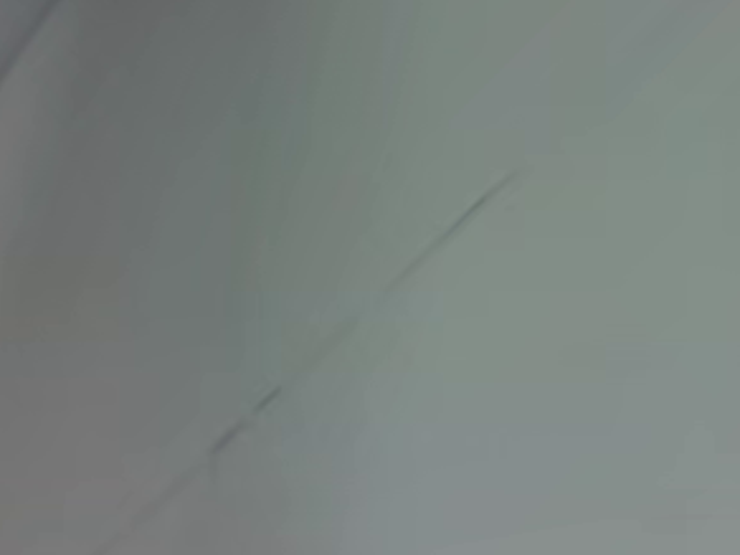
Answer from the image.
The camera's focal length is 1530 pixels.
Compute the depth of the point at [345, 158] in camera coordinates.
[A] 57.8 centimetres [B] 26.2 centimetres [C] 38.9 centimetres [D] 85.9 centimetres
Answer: A
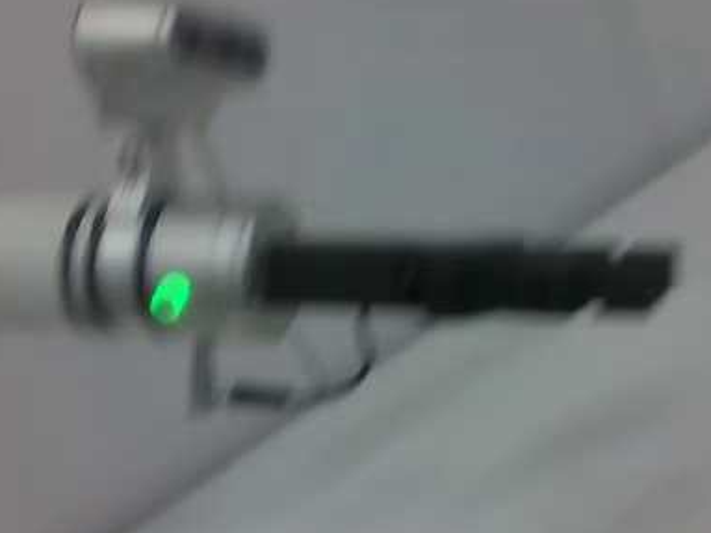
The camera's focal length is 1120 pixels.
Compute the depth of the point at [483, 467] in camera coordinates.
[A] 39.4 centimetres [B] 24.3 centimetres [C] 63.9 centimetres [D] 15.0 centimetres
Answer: C
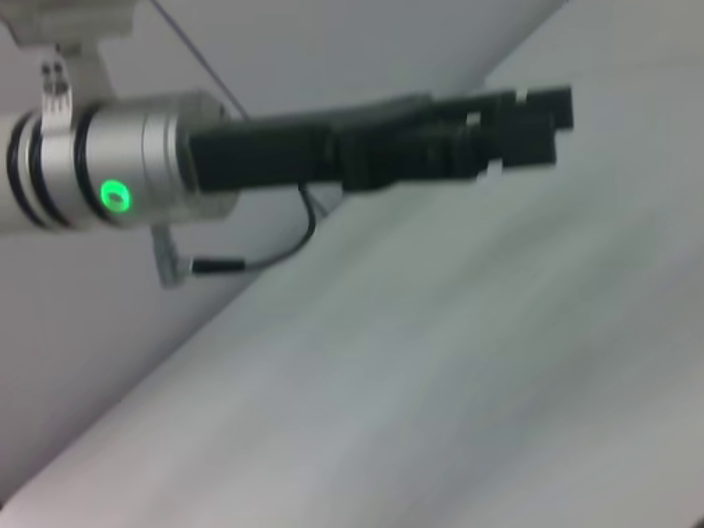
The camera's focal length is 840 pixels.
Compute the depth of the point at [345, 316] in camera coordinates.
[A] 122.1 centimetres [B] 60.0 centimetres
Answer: B
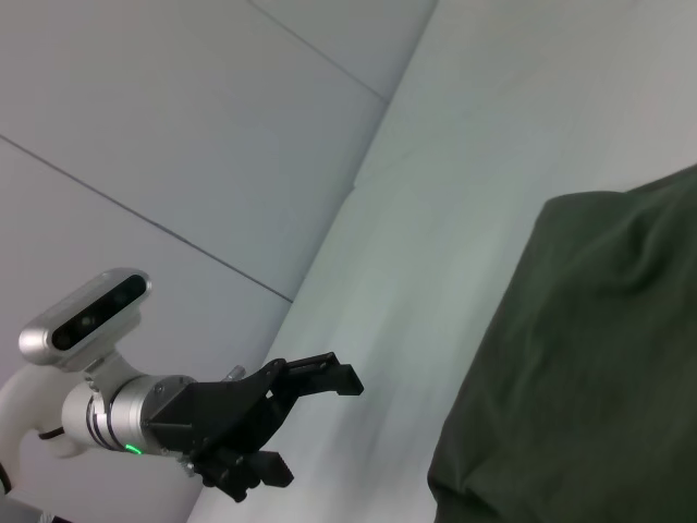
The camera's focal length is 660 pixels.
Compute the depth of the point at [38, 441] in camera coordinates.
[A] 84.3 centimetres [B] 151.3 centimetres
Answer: A
